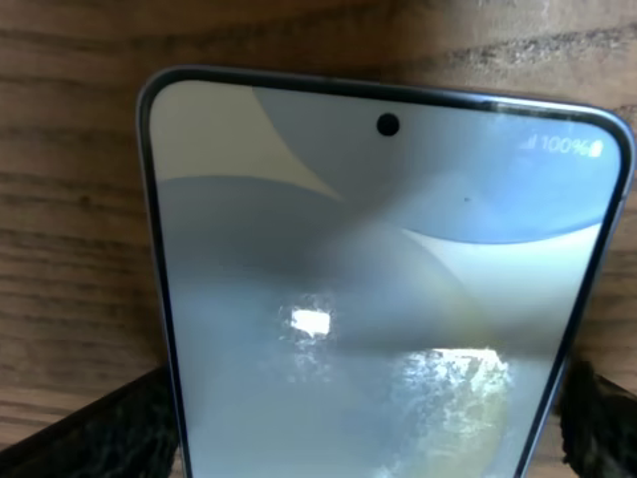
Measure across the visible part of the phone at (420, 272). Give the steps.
True size: about 8.1 cm
Edges: (157, 272), (595, 272)
Apparent size = 595 - 157 = 438 px
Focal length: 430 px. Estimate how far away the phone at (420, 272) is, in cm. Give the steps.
Distance = focal length * true size / apparent size = 430 * 8.1 / 438 = 8.0 cm
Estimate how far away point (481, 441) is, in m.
0.093
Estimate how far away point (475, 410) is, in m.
0.089
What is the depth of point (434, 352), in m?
0.083
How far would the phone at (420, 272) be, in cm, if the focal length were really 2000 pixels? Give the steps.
Distance = focal length * true size / apparent size = 2000 * 8.1 / 438 = 37.0 cm
